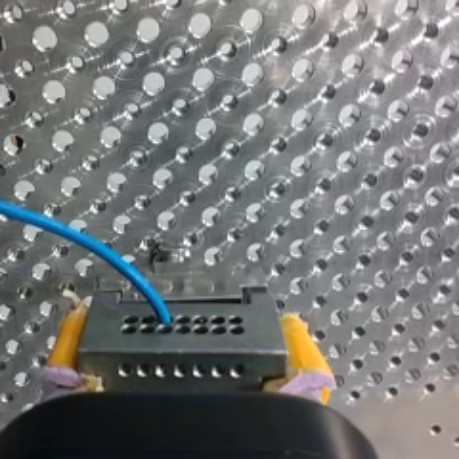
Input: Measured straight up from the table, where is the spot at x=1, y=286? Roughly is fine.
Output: around 0.00 m
